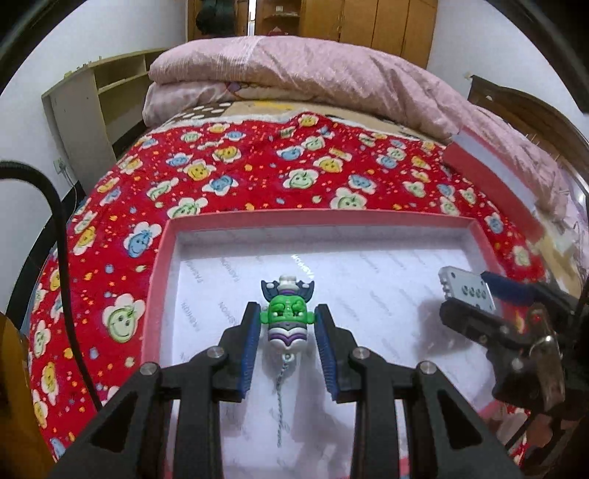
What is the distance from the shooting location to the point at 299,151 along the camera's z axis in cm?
27.7

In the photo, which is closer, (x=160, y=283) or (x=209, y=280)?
(x=160, y=283)

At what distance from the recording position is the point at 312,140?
0.304m

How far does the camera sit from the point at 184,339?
0.128 meters

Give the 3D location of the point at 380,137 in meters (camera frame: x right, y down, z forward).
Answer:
(0.179, -0.214, 0.358)

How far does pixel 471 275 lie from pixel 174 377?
0.196 metres

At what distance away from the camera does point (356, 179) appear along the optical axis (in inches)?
9.59

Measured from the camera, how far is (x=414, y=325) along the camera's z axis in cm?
14.4

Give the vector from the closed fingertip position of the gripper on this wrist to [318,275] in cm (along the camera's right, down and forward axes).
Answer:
(2.4, -1.7, 3.2)

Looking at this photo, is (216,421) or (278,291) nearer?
(216,421)

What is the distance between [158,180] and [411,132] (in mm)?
612

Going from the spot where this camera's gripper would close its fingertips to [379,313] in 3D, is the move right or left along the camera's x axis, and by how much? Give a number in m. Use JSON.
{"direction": "right", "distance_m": 0.068}

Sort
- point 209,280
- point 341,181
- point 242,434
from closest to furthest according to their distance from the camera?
point 242,434 < point 209,280 < point 341,181

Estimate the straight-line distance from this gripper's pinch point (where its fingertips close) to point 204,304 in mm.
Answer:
56

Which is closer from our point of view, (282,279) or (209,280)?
(282,279)

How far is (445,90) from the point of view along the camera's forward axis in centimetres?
44.6

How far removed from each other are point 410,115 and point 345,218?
587mm

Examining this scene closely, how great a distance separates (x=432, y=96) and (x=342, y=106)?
32.2cm

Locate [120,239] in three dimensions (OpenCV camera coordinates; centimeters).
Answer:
(-15.3, -1.2, 16.9)

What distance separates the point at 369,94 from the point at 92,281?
0.683 m

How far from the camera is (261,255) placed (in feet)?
0.549

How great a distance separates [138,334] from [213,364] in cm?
9.7

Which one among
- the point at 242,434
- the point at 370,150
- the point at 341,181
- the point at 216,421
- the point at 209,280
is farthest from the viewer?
the point at 370,150

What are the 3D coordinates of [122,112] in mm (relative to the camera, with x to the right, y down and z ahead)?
(-1175, -1002, 1065)

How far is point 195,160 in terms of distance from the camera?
25.7cm

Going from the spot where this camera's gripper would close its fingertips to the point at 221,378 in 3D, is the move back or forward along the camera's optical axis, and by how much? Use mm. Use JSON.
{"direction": "back", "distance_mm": 65}

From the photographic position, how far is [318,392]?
0.117 meters
